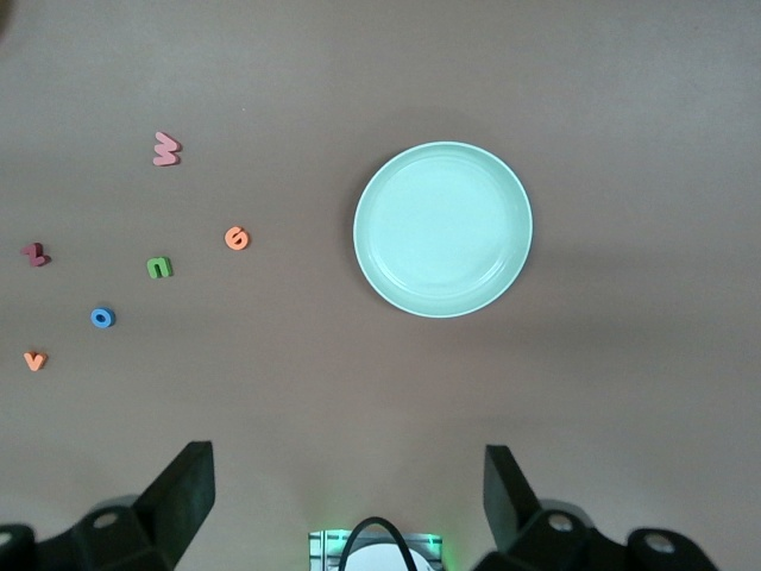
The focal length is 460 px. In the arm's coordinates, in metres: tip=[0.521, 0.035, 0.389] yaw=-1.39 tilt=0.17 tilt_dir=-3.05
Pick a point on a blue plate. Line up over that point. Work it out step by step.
Blue plate: at (442, 220)
Spot straight below the gripper: (375, 245)
Error right in the picture: about 0.078 m
Error up in the picture: about 0.027 m
Picture right, in the arm's axes = (cos(yaw), sin(yaw)) = (cos(-1.39), sin(-1.39)) = (0.180, -0.984)
Picture up, in the arm's axes = (-sin(yaw), cos(yaw)) = (0.984, 0.180)
Move = error right * picture right + error up * picture up = 0.078 * (0.180, -0.984) + 0.027 * (0.984, 0.180) = (0.041, -0.072) m
Goal = tip + move = (0.521, 0.035) + (0.041, -0.072) = (0.562, -0.037) m
Distance to move = sqrt(0.041^2 + (-0.072)^2) = 0.083 m
Already lined up (within 0.02 m)? 0.083 >= 0.02, so no
